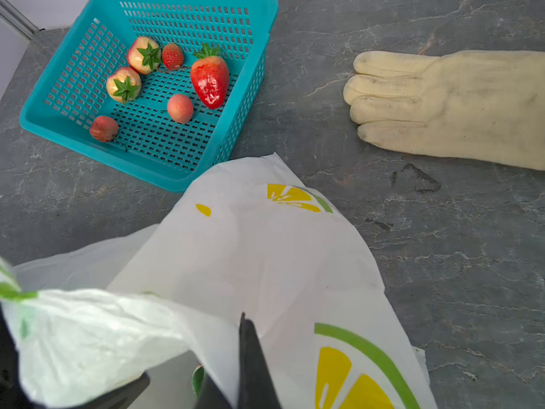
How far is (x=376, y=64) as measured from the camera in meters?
0.374

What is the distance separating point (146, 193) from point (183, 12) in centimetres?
26.7

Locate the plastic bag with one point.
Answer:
(263, 250)

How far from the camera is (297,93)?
0.397 meters

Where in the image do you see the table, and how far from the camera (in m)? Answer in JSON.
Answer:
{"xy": [495, 262], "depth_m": 0.306}

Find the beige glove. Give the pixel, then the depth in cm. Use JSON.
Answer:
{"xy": [483, 110], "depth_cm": 33.6}

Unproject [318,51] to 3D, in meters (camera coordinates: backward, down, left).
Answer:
(-0.410, -0.217, -0.067)

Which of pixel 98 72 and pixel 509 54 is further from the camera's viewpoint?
pixel 98 72

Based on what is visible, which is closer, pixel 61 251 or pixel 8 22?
pixel 61 251

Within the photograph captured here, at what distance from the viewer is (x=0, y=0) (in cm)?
54.0

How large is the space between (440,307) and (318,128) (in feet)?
0.749

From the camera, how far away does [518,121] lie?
328 millimetres

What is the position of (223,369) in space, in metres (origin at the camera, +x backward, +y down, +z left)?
(-0.071, 0.039, 0.013)

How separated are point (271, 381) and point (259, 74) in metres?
0.377

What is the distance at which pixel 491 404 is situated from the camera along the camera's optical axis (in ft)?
0.921

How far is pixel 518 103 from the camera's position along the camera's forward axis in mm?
332

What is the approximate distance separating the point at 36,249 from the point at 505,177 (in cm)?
66.0

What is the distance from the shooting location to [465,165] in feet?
1.093

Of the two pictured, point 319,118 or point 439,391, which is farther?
point 319,118

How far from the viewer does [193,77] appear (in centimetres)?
38.9
